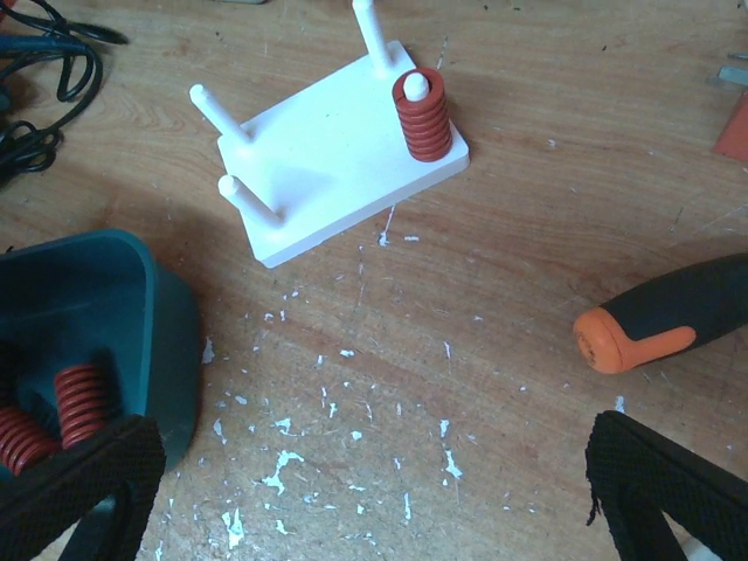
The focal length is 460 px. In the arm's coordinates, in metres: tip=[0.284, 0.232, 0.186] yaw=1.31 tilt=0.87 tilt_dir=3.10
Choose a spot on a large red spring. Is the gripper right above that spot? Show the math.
Large red spring: at (424, 119)
Going straight down, the gripper lands at: (455, 448)
Error right in the picture: about -0.001 m
Error up in the picture: about 0.175 m
Picture right, in the arm's axes = (cos(yaw), sin(yaw)) = (cos(1.31), sin(1.31)) = (0.258, 0.966)
Picture up, in the arm's axes = (-sin(yaw), cos(yaw)) = (-0.966, 0.258)
Move = error right * picture right + error up * picture up = -0.001 * (0.258, 0.966) + 0.175 * (-0.966, 0.258) = (-0.169, 0.044) m
Goal = tip + move = (0.284, 0.232) + (-0.169, 0.044) = (0.115, 0.276) m
Distance to move = sqrt((-0.169)^2 + 0.044^2) = 0.175 m
Lined up (within 0.02 m)? 0.175 >= 0.02, so no
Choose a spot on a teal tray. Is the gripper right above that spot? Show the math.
Teal tray: at (89, 297)
Going straight down, the gripper lands at: (455, 448)
Error right in the picture: about -0.272 m
Error up in the picture: about 0.108 m
Picture right, in the arm's axes = (cos(yaw), sin(yaw)) = (cos(1.31), sin(1.31)) = (0.258, 0.966)
Picture up, in the arm's axes = (-sin(yaw), cos(yaw)) = (-0.966, 0.258)
Move = error right * picture right + error up * picture up = -0.272 * (0.258, 0.966) + 0.108 * (-0.966, 0.258) = (-0.175, -0.235) m
Goal = tip + move = (0.284, 0.232) + (-0.175, -0.235) = (0.109, -0.003) m
Distance to move = sqrt((-0.175)^2 + (-0.235)^2) = 0.293 m
Lined up (within 0.02 m)? 0.293 >= 0.02, so no
